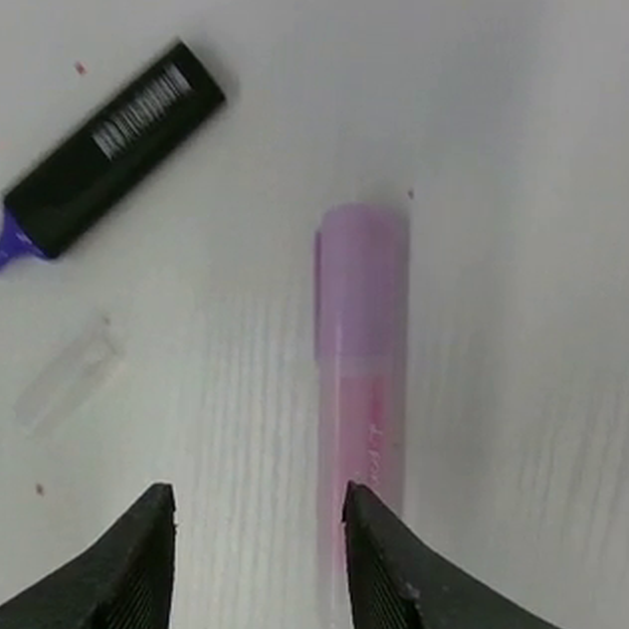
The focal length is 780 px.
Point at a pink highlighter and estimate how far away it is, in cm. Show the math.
Location: (361, 241)
Opposite edges: (319, 419), (403, 419)
Span in the image = 403 - 319 = 84 px
True span ≈ 2.4 cm
Depth = focal length * true span / span in the image = 780 * 2.4 / 84 = 22.3 cm
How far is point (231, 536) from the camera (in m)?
0.243
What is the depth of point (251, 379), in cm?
23.7
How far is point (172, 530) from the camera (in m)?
0.135
